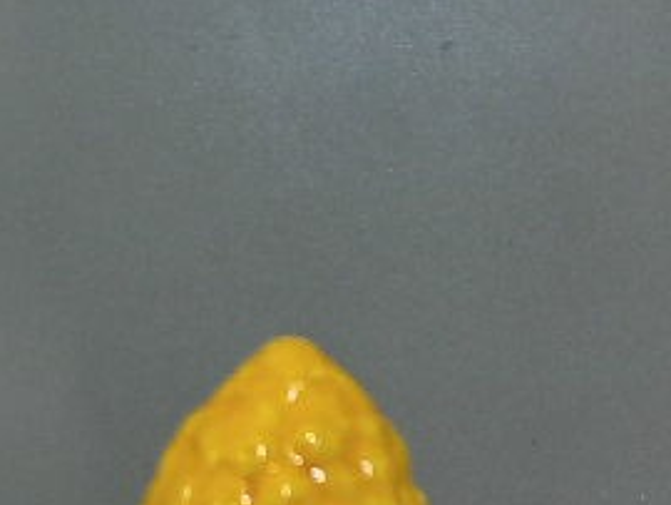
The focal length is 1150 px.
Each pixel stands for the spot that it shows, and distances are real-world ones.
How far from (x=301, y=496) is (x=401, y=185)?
0.585ft

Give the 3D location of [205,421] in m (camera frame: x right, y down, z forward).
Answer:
(-0.017, 0.022, 0.146)

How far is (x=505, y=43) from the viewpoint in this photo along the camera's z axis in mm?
313

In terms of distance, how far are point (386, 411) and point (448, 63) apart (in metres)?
0.093

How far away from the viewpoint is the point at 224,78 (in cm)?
30.9

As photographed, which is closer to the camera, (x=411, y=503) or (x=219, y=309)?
(x=411, y=503)

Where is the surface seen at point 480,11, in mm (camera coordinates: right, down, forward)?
(38, -64, 314)

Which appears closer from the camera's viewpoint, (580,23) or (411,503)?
(411,503)

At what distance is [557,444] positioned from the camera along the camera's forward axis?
0.302 m

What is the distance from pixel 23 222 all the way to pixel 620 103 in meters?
0.160

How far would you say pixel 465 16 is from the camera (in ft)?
1.028

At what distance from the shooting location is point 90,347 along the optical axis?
0.983ft

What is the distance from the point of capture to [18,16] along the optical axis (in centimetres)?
30.9

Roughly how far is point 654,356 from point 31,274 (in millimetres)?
162

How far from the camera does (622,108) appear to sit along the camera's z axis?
1.024 ft

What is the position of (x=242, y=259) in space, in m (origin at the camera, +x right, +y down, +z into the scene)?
(-0.025, 0.002, 0.304)

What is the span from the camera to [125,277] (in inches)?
11.89

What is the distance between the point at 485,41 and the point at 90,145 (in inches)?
4.27

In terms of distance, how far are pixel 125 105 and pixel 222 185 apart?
3.5cm

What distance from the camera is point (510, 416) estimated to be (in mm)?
302
